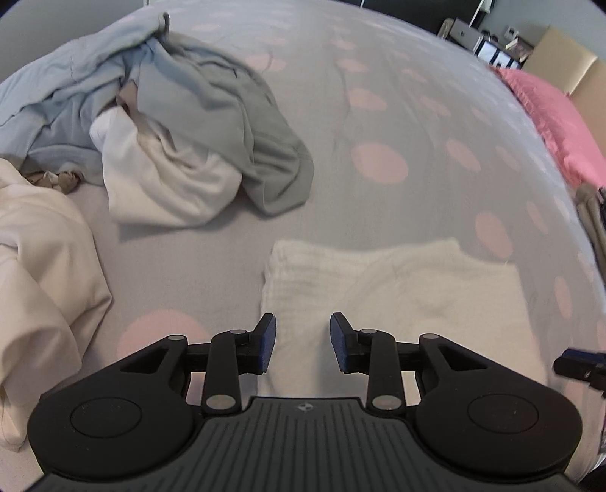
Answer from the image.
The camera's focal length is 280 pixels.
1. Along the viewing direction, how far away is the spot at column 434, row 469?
approx. 39 mm
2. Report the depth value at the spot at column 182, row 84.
approx. 188 mm
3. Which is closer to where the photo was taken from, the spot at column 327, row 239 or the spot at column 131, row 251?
the spot at column 131, row 251
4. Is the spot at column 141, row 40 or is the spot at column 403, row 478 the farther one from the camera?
the spot at column 141, row 40
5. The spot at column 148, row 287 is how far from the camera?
approx. 184 mm
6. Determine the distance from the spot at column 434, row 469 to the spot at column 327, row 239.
approx. 203 mm
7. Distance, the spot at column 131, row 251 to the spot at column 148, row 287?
approx. 35 mm
